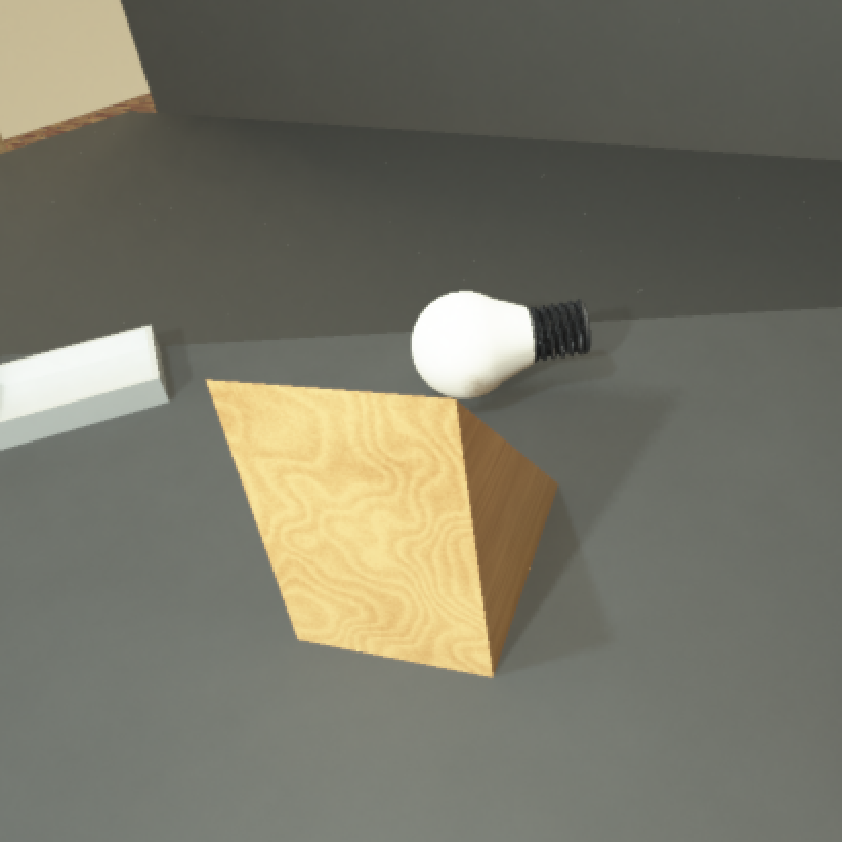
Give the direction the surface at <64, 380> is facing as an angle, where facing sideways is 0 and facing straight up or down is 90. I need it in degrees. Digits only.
88
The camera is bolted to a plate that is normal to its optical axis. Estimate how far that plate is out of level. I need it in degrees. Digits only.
57
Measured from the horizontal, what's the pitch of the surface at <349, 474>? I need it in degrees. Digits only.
90
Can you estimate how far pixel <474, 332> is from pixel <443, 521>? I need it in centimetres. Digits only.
14.9
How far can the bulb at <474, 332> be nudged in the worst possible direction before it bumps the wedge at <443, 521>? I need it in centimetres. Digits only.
4.3
